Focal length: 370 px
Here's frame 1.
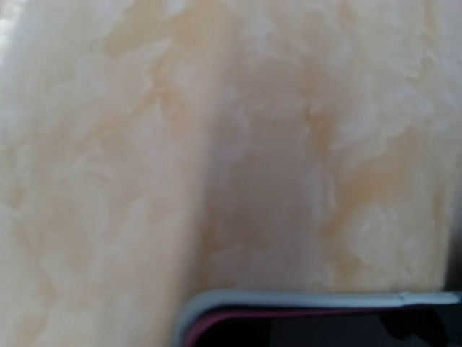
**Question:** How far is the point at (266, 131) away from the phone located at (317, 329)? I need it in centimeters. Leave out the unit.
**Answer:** 6.6

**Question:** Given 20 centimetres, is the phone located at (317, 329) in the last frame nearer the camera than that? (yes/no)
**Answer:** yes

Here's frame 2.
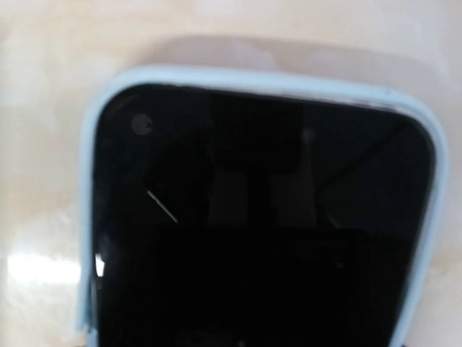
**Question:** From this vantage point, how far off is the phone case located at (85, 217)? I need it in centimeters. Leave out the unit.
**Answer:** 8.5

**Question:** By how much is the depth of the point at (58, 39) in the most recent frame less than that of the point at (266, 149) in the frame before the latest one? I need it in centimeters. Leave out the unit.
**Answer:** 4.6

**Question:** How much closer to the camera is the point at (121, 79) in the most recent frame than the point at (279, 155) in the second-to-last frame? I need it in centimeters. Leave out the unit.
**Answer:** 4.6

